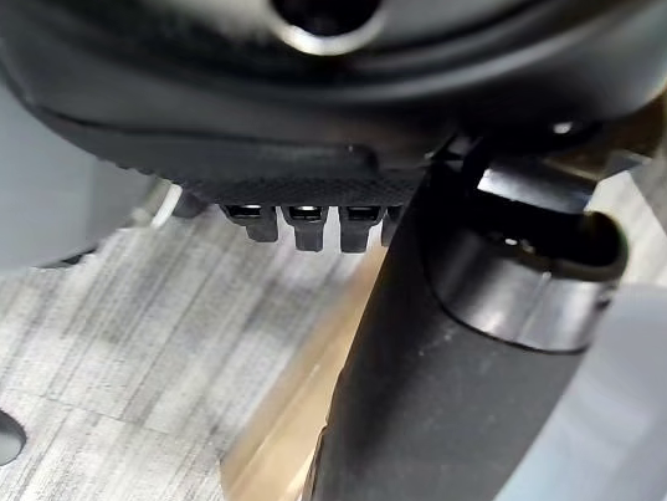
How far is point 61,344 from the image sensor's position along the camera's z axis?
49.0cm

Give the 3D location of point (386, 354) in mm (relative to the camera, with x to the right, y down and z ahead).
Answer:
(11, 22, 76)

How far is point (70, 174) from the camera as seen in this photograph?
148mm

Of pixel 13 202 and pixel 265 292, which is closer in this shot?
pixel 13 202

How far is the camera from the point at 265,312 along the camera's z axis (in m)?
0.56

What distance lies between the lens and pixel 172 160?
0.07 metres

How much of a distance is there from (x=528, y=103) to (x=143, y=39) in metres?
0.05

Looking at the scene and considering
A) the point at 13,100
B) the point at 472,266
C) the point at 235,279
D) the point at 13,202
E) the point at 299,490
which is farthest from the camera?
the point at 235,279

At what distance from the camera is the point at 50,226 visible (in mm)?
161

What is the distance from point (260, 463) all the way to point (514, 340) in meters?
0.58

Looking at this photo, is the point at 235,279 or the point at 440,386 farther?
the point at 235,279

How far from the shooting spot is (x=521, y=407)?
7.1 centimetres

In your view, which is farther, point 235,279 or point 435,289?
point 235,279

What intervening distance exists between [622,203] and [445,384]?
891 mm

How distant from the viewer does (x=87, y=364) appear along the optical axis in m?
0.50

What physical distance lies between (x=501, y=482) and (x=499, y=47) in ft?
0.29

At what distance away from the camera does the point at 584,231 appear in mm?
70

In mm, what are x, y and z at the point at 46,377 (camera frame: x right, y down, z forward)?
(-374, 166, 492)

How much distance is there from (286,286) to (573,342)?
0.51 meters

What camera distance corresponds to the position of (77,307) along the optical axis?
0.49m

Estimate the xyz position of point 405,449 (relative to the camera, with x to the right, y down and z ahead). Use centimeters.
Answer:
(1.6, 4.3, 7.9)

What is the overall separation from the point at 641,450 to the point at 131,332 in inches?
21.52

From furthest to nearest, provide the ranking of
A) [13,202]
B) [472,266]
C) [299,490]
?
[299,490] > [13,202] > [472,266]
